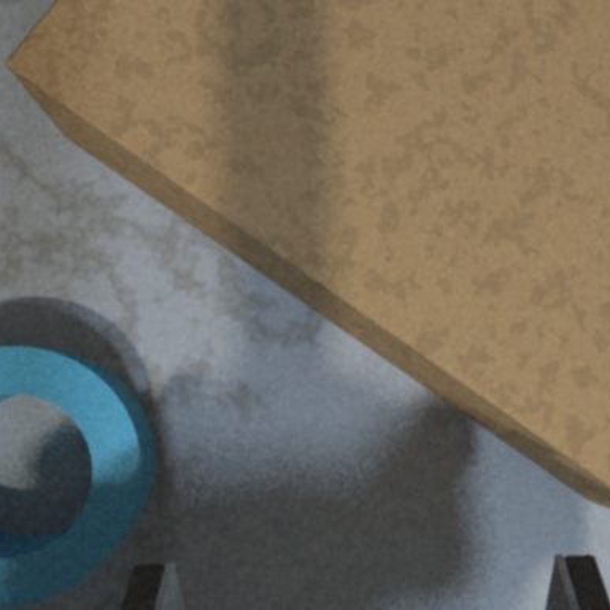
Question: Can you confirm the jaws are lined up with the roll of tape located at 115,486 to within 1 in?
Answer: no

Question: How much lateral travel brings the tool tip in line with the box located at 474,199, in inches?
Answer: 0.8 right

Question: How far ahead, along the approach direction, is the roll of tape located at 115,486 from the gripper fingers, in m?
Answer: 0.028

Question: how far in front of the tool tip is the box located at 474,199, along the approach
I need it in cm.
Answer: 4.9

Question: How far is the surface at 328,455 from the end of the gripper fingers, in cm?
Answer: 5.2

